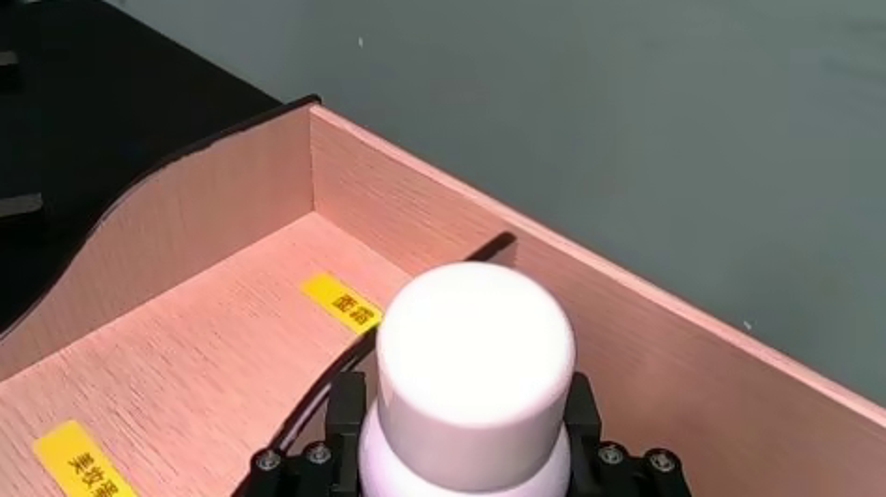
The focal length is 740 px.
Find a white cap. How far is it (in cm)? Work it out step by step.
Pixel: (473, 340)
Edges: (475, 264), (475, 490)
Span in pixels = 490 - 264 = 226 px
True span ≈ 3.9 cm
Distance = focal length · true span / span in pixels = 740 · 3.9 / 226 = 12.8 cm
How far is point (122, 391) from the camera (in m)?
0.246
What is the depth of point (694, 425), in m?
0.225
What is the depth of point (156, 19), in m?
0.689
